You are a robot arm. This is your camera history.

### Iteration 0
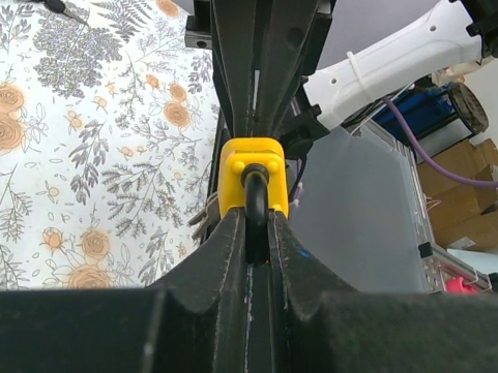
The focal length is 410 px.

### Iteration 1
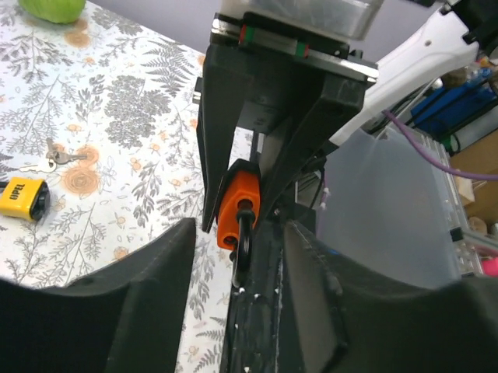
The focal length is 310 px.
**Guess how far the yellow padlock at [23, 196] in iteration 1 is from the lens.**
About 343 mm.

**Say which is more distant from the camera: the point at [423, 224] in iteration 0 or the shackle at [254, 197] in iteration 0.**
The point at [423, 224] in iteration 0.


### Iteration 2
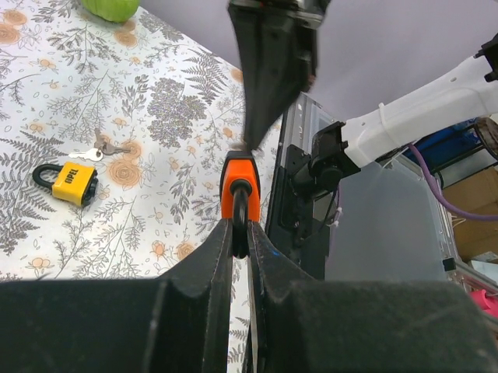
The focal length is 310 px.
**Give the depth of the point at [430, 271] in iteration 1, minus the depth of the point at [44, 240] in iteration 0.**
242 mm.

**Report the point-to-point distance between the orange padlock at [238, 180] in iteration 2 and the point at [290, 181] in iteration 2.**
About 434 mm.

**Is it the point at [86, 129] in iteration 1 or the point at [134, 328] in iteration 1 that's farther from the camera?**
The point at [86, 129] in iteration 1.

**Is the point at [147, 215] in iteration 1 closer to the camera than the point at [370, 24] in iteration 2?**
Yes.

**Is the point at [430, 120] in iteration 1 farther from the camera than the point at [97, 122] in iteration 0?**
Yes.

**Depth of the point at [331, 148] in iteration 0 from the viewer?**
About 783 mm.

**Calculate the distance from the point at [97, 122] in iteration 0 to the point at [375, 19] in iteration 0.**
About 530 mm.

